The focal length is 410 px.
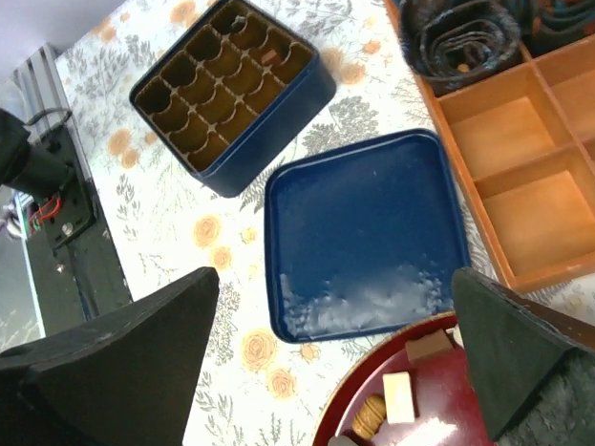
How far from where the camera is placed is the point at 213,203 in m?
0.480

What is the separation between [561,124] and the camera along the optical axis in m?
0.309

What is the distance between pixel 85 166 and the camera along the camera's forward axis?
59.5 centimetres

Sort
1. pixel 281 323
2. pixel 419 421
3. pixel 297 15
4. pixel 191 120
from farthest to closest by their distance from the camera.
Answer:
pixel 297 15 → pixel 191 120 → pixel 281 323 → pixel 419 421

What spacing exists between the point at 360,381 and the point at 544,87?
28.2cm

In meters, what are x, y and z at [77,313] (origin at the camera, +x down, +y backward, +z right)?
(0.106, -0.503, -0.254)

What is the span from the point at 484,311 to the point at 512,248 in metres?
0.246

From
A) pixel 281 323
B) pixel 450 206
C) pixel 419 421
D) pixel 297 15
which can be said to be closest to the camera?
pixel 419 421

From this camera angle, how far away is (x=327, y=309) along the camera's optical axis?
14.89 inches

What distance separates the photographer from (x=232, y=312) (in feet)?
1.384

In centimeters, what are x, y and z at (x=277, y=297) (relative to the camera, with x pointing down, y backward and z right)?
(7.2, -40.4, -1.8)

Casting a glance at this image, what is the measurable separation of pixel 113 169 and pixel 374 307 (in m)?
0.401

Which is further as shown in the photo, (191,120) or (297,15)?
(297,15)

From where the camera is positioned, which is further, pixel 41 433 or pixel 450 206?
pixel 450 206

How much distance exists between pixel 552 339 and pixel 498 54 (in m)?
0.322

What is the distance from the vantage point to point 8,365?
6.4cm

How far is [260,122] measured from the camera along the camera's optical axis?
0.417 meters

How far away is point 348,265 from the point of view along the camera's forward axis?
384mm

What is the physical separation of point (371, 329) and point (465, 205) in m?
0.137

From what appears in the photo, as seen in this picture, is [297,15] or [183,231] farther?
[297,15]

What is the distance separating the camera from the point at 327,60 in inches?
18.91

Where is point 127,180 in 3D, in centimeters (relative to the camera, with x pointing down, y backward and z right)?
(-5.5, -55.1, -21.6)

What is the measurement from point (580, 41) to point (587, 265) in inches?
7.30
